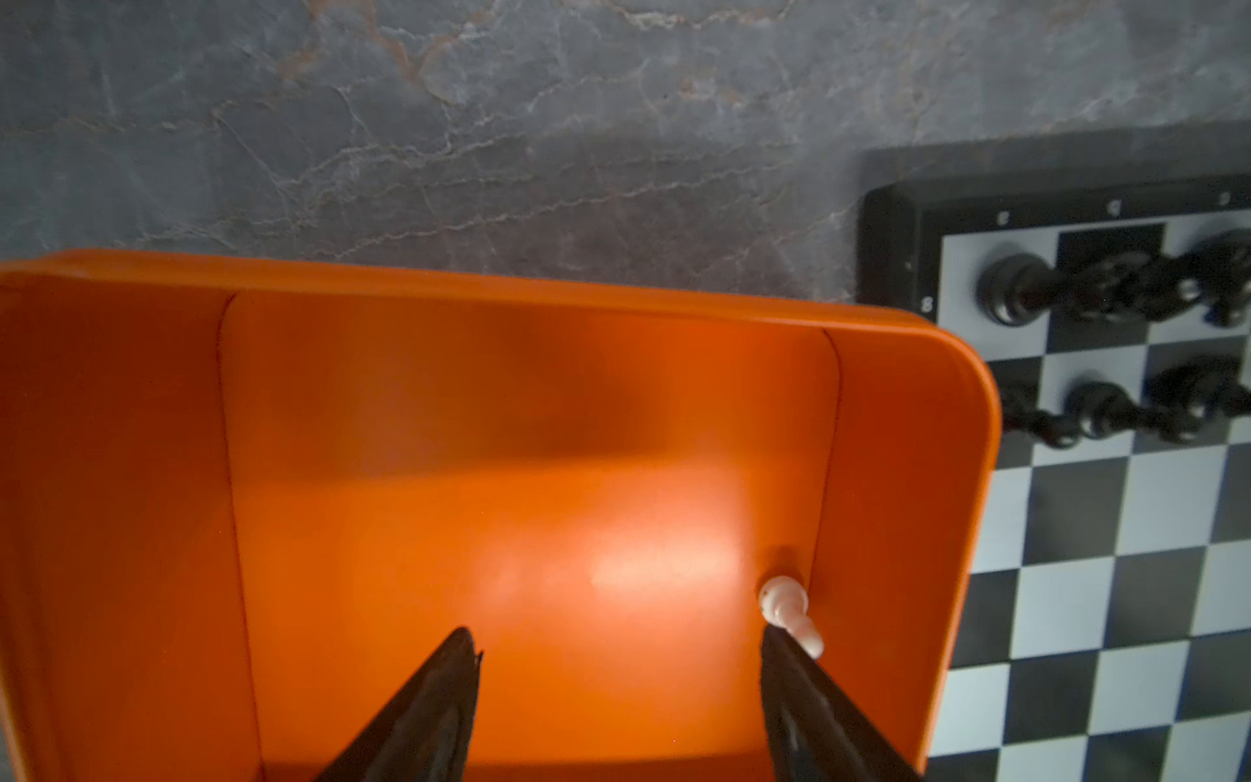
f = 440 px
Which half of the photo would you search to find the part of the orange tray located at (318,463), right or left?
left
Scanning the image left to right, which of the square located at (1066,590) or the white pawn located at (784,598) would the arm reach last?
the square
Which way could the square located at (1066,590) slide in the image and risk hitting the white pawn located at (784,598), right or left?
left
